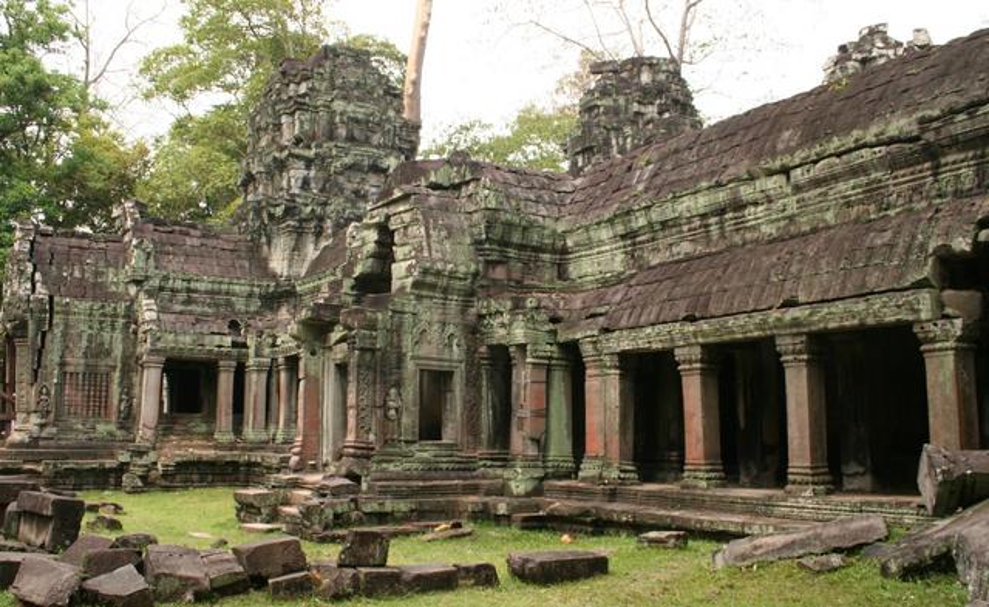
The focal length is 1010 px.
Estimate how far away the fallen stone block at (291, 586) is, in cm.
812.1
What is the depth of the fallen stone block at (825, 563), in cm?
787.9
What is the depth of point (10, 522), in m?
10.938
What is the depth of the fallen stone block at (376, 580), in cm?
814.8
